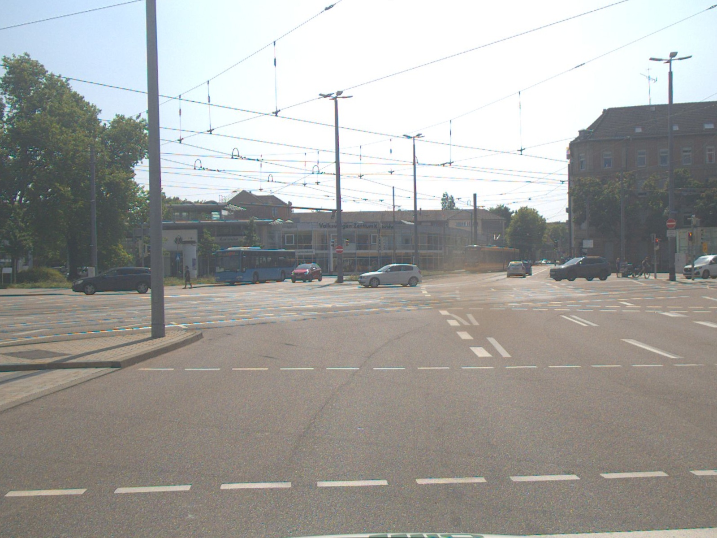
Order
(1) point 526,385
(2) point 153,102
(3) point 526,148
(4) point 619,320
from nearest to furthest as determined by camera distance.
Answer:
(1) point 526,385
(2) point 153,102
(4) point 619,320
(3) point 526,148

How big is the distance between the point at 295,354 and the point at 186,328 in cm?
583

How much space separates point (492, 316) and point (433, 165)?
1213 cm

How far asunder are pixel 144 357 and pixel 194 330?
5667 mm

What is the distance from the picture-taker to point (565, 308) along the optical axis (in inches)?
909

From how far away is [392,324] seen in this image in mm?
18391

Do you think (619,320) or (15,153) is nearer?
(619,320)

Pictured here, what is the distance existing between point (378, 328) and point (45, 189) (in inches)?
2092

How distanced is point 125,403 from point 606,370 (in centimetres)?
678

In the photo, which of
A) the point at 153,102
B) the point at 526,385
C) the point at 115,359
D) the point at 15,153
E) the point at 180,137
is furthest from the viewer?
the point at 15,153

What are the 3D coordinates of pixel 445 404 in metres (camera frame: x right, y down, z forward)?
(0.98, 1.45, 8.11)

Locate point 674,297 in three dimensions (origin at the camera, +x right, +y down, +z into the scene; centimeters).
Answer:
(1279, 110, 2880)

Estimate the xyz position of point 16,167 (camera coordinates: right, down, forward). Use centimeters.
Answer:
(-3327, -939, 7189)

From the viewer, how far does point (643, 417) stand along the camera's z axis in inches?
289

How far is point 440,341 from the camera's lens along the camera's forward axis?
583 inches

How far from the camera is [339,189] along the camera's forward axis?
5558cm

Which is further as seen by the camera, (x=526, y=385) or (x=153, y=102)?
(x=153, y=102)

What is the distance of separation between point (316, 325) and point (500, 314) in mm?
6046

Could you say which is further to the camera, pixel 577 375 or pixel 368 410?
pixel 577 375

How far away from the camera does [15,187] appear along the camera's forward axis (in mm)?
64124

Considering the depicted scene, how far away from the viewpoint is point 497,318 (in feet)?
64.8

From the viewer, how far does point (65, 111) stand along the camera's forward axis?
230ft

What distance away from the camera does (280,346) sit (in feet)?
45.5
